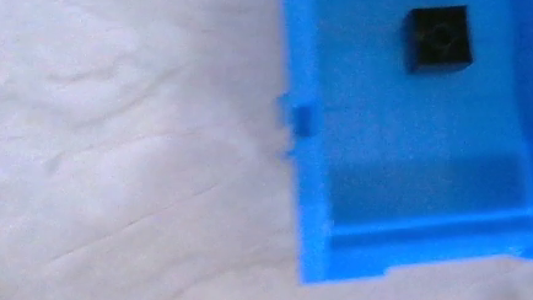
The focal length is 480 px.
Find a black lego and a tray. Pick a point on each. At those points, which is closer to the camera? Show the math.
Black lego: at (439, 38), depth ≈ 26.0 cm
Tray: at (303, 188), depth ≈ 16.4 cm
Comparison: 16.4 < 26.0
Closer to the camera: tray
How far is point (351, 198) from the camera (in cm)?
27.5
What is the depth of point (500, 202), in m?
0.284
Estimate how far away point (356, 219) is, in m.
0.275
